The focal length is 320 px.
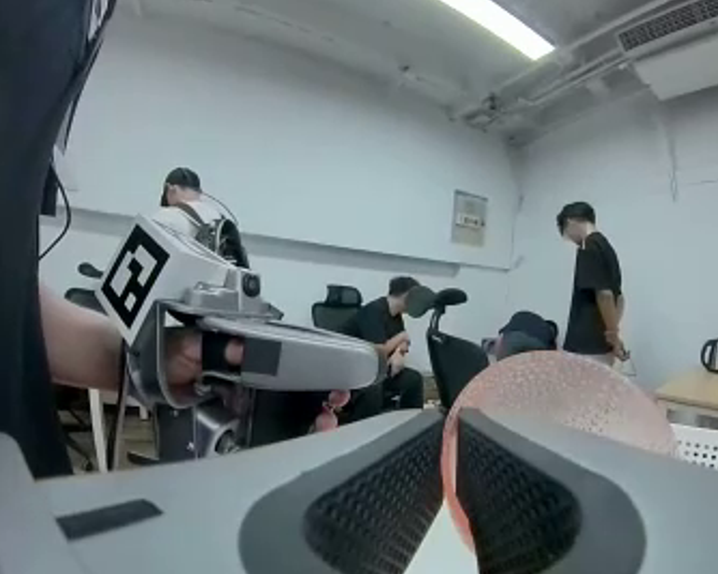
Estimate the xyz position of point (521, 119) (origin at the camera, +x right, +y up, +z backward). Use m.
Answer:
(1.726, 1.874, -2.981)

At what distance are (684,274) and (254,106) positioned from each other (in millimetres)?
3701

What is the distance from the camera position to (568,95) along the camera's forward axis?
100.49 inches

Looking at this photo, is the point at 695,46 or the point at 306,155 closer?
the point at 695,46

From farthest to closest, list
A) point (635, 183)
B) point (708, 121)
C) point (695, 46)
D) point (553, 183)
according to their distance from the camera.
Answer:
point (553, 183) > point (635, 183) > point (708, 121) > point (695, 46)

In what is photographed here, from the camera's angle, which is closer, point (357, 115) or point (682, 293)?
point (682, 293)

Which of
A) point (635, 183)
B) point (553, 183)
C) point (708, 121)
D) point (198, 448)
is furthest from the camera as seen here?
point (553, 183)

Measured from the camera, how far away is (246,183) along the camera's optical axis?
251.5 centimetres

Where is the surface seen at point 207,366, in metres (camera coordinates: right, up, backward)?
(-0.091, -0.047, -0.195)

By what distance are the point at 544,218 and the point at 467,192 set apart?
91.0 cm

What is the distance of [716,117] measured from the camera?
128.2cm

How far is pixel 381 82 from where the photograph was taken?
2798 millimetres

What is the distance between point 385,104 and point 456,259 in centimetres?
170.3

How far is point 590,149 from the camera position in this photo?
2.46 metres

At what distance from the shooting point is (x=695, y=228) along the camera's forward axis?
5.128ft

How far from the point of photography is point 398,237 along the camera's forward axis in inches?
116.67

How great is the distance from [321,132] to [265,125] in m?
0.47

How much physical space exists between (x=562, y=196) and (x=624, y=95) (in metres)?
1.20

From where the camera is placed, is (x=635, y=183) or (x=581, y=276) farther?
(x=635, y=183)

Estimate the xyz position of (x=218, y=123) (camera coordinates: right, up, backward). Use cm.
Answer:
(-116.5, 123.2, -240.4)

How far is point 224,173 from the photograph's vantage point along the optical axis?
2457 millimetres

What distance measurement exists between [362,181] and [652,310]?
273.2cm

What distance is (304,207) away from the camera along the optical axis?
8.771ft
